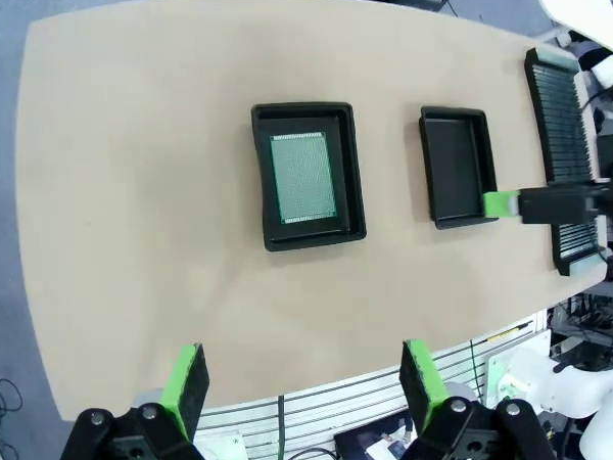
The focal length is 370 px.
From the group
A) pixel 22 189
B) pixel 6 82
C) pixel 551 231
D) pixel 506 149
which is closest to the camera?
pixel 22 189

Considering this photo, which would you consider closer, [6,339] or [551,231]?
[551,231]

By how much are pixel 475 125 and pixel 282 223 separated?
0.38 metres

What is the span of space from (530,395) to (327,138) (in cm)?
73.8

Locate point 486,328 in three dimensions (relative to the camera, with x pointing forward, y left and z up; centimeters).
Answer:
(59.9, -32.9, -17.8)

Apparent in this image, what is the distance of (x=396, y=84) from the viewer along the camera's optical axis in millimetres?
542

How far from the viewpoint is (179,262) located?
45.6 centimetres

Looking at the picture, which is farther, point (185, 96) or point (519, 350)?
point (519, 350)

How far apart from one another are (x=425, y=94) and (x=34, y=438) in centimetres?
184.5

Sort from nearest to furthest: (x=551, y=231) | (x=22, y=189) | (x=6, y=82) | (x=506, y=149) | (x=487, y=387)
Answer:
1. (x=22, y=189)
2. (x=506, y=149)
3. (x=551, y=231)
4. (x=487, y=387)
5. (x=6, y=82)

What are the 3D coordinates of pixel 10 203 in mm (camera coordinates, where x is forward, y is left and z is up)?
(1067, 1116, 105)

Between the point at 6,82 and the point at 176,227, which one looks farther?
the point at 6,82

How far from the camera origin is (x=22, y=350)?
1084 millimetres

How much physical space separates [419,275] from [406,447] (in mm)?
372

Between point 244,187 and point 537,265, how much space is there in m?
0.58

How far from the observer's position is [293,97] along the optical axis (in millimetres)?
496

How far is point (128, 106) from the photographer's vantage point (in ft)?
1.42

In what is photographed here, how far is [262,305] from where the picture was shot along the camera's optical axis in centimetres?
48.6

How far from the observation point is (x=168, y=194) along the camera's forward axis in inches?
17.73

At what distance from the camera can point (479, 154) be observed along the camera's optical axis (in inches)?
22.84

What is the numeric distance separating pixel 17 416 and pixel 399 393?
1539 mm

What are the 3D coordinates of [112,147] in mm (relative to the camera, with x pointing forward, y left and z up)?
(428, 253, 109)

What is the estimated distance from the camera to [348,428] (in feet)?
2.22
